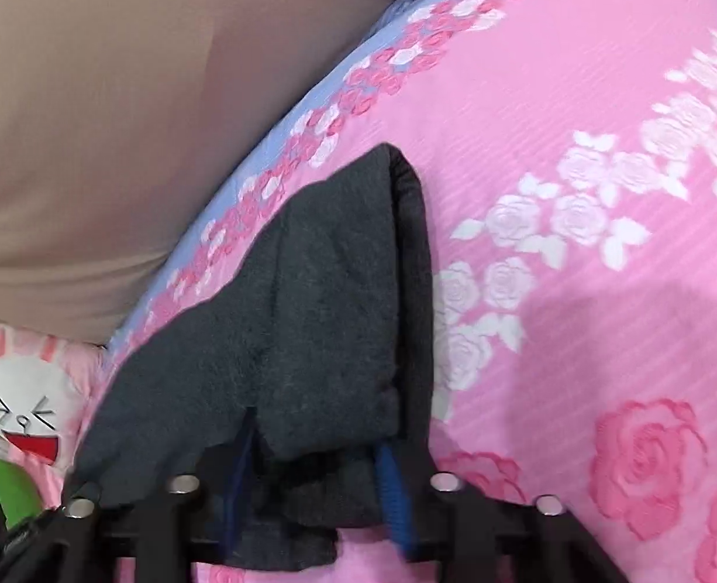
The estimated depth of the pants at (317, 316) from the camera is 12.8 cm.
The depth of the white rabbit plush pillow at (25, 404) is 53.0 cm.
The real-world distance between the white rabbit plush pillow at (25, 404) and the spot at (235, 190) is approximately 71.9 cm.
